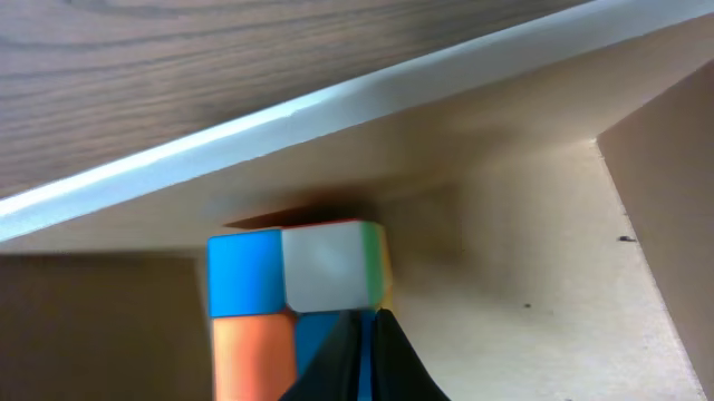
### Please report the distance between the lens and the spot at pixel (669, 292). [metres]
about 0.129 m

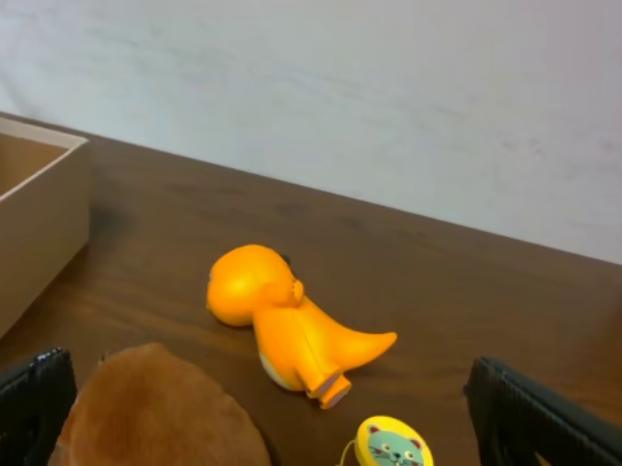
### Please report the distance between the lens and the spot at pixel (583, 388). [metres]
about 0.399 m

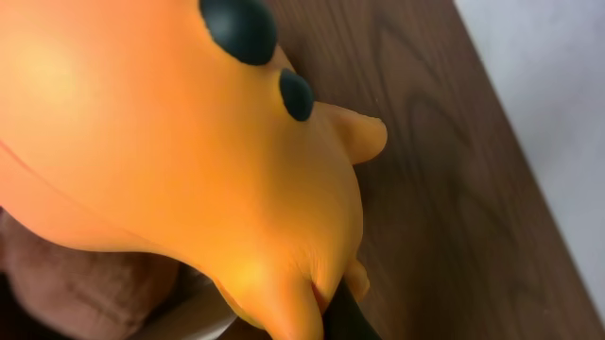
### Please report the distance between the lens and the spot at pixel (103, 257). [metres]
about 0.165 m

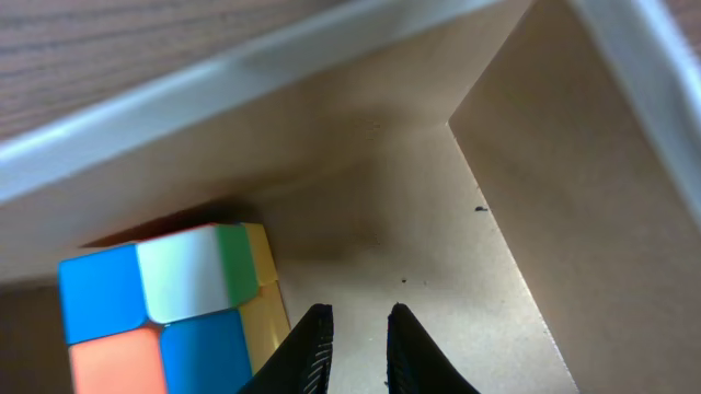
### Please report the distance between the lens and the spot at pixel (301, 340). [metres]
about 0.077 m

